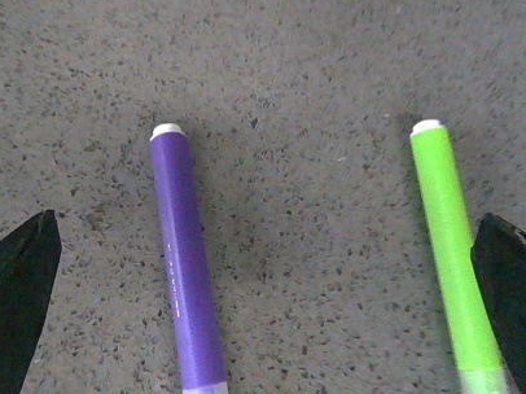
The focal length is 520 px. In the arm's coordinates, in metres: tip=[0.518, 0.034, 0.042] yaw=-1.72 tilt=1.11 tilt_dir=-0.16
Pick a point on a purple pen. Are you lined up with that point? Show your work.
Purple pen: pixel (185, 266)
Where the gripper would land, going straight down: (229, 337)
Offset right in the image ≈ -0.016 m
Offset up in the image ≈ 0.022 m
Image right, in the arm's axes = (cos(yaw), sin(yaw)) = (cos(-1.72), sin(-1.72)) = (-0.149, -0.989)
Image up, in the arm's axes = (-sin(yaw), cos(yaw)) = (0.989, -0.149)
Move = offset right × image right + offset up × image up = -0.016 × (-0.149, -0.989) + 0.022 × (0.989, -0.149) = (0.024, 0.013) m
Goal = tip + move = (0.518, 0.034) + (0.024, 0.013) = (0.542, 0.047) m
Length of the move = √(0.024² + 0.013²) = 0.027 m
Lined up (within 0.02 m)? 0.027 ≥ 0.02, so no
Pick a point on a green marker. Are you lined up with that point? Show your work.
Green marker: pixel (451, 214)
Where the gripper would land, going straight down: (229, 337)
Offset right in the image ≈ 0.086 m
Offset up in the image ≈ 0.044 m
Image right, in the arm's axes = (cos(yaw), sin(yaw)) = (cos(-1.72), sin(-1.72)) = (-0.149, -0.989)
Image up, in the arm's axes = (-sin(yaw), cos(yaw)) = (0.989, -0.149)
Move = offset right × image right + offset up × image up = 0.086 × (-0.149, -0.989) + 0.044 × (0.989, -0.149) = (0.031, -0.092) m
Goal = tip + move = (0.518, 0.034) + (0.031, -0.092) = (0.549, -0.058) m
Length of the move = √(0.031² + (-0.092)²) = 0.097 m
Lined up (within 0.02 m)? 0.097 ≥ 0.02, so no
